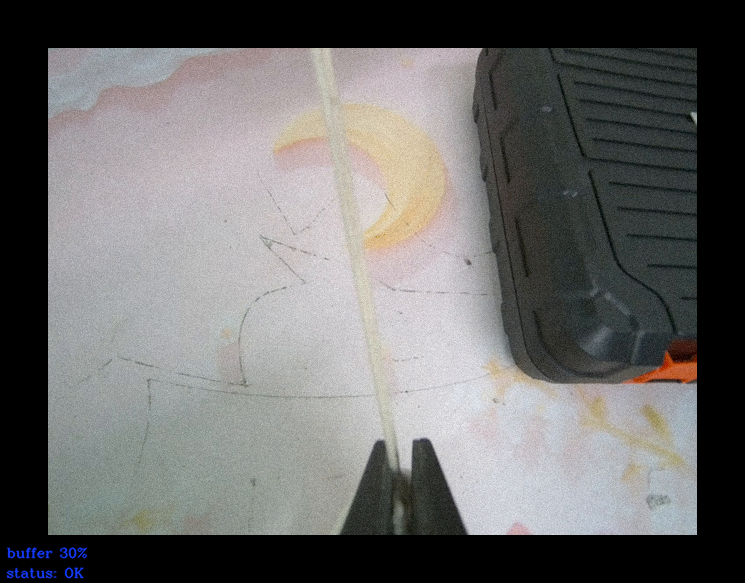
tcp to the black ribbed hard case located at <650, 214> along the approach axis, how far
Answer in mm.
111 mm
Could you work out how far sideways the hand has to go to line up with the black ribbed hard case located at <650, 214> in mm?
right: 145 mm
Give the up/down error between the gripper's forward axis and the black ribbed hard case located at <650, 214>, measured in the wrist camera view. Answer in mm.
up: 46 mm
